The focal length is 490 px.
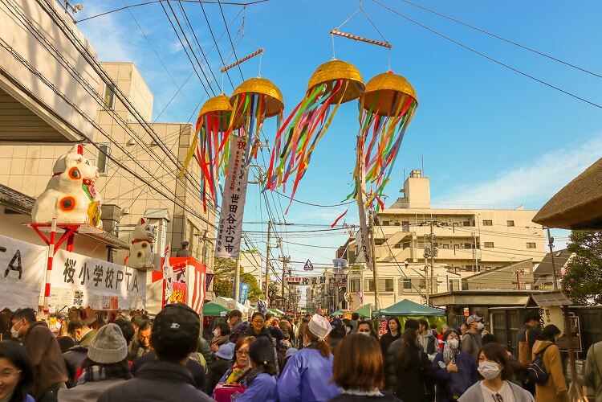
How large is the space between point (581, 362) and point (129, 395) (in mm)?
8350

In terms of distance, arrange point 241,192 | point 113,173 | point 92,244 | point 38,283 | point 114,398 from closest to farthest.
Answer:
point 114,398 < point 38,283 < point 241,192 < point 92,244 < point 113,173

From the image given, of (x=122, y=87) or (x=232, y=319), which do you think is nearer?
(x=232, y=319)

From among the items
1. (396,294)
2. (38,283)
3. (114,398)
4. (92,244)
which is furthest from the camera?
(396,294)

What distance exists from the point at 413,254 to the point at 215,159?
154ft

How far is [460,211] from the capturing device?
57125 mm

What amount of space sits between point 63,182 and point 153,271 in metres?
5.18

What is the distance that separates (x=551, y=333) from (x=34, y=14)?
949 centimetres

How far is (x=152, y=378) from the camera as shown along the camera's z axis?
2129 millimetres

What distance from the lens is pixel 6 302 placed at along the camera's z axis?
680cm

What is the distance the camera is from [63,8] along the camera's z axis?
9445 millimetres

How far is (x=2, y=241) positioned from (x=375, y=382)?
619 centimetres

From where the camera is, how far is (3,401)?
263 cm

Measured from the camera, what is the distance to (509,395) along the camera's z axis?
3.85 m

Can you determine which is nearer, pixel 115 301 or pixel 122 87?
pixel 115 301

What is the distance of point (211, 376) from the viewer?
5750mm

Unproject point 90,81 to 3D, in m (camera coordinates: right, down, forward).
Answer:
(-4.66, -2.64, 10.80)

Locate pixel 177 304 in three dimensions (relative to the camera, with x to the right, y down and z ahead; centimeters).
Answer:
(-62, 52, 245)

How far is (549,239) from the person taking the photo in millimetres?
11289

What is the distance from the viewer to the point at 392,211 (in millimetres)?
56812

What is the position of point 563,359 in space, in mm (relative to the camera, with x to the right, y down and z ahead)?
(5536, 3349, 10305)

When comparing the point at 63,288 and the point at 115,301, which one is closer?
the point at 63,288

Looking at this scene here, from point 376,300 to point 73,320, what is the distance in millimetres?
16163
